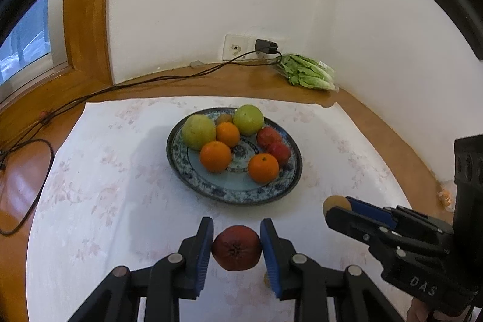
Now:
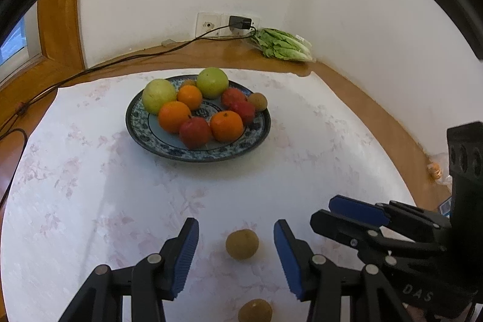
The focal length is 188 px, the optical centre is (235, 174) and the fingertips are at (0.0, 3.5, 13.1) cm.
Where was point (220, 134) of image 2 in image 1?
[259, 176]
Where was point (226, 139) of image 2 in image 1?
[263, 181]
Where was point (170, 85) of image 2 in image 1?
[209, 120]
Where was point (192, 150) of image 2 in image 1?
[233, 191]
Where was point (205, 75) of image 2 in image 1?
[243, 114]
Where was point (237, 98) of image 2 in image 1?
[275, 140]
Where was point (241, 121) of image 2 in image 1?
[277, 163]
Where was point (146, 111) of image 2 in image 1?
[185, 145]
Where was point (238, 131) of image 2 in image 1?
[275, 174]
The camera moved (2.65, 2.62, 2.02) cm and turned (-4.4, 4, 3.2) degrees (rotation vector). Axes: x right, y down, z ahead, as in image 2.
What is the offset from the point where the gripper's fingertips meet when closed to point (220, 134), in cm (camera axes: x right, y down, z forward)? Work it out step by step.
In image 1: (259, 176)
Lens distortion: small
With the camera's turn undone = (259, 176) rotated by (4.4, -4, -3.2) degrees = (245, 161)
Parallax in y = 161 − 134 = 27 px
Pixels from centre = 161 − 174 = -13 px
Depth = (focal length × move down − pixels from centre × move ahead) / parallax = (188 × 2.62 − (-13) × 2.02) / 27 = (492.56 − (-26.26)) / 27 = 518.82 / 27 = 19.2 cm
Right of the camera = (x − centre x) × depth / focal length = (220 − 235) × 19.2 / 188 = -1.5 cm
Down from the camera = (y − centre y) × depth / focal length = (134 − 174) × 19.2 / 188 = -4.1 cm
From the fingertips = (right, down, depth) − fingertips = (-1.5, -4.1, 19.2) − (0.0, 3.5, 13.1) = (-1.5, -7.6, 6.1) cm
Between the fingers? no
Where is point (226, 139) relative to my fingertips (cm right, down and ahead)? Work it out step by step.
In image 1: (263, 181)
Lens distortion: small
With the camera's turn undone = (263, 181) rotated by (4.4, -4, -3.2) degrees = (250, 165)
Parallax in y = 165 − 139 = 26 px
Pixels from centre = 165 − 174 = -9 px
Depth = (focal length × move down − pixels from centre × move ahead) / parallax = (188 × 2.62 − (-9) × 2.02) / 26 = (492.56 − (-18.18)) / 26 = 510.74 / 26 = 19.6 cm
Right of the camera = (x − centre x) × depth / focal length = (226 − 235) × 19.6 / 188 = -0.9 cm
Down from the camera = (y − centre y) × depth / focal length = (139 − 174) × 19.6 / 188 = -3.6 cm
From the fingertips = (right, down, depth) − fingertips = (-0.9, -3.6, 19.6) − (0.0, 3.5, 13.1) = (-0.9, -7.1, 6.5) cm
Between the fingers? no
